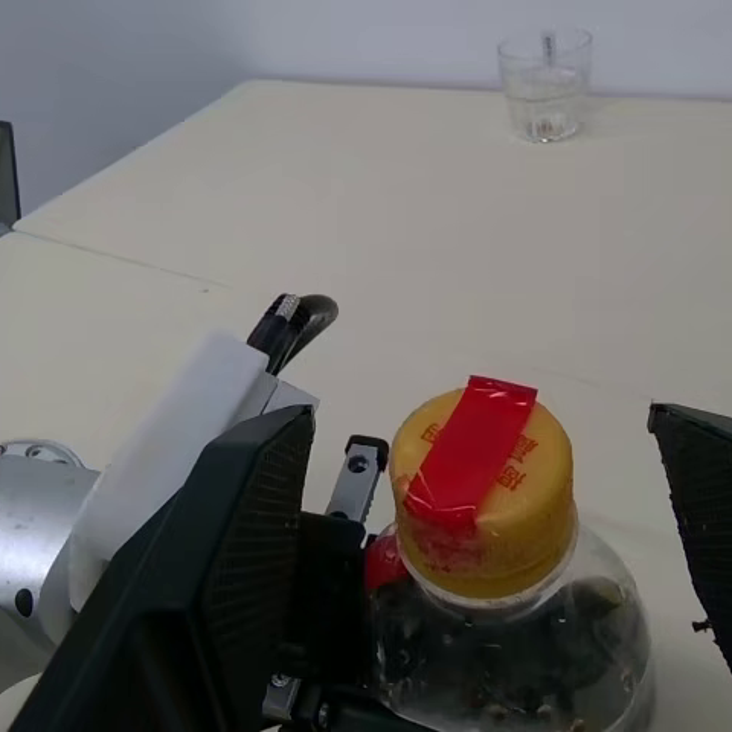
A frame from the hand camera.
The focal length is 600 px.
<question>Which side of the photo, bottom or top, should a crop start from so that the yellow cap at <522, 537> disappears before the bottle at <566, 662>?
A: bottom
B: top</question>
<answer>B</answer>
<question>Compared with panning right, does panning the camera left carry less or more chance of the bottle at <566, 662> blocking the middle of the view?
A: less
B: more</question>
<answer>A</answer>
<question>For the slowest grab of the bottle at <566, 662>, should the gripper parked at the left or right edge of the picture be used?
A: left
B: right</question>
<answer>A</answer>
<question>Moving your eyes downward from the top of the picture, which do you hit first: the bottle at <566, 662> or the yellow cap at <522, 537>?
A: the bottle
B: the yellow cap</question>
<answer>B</answer>
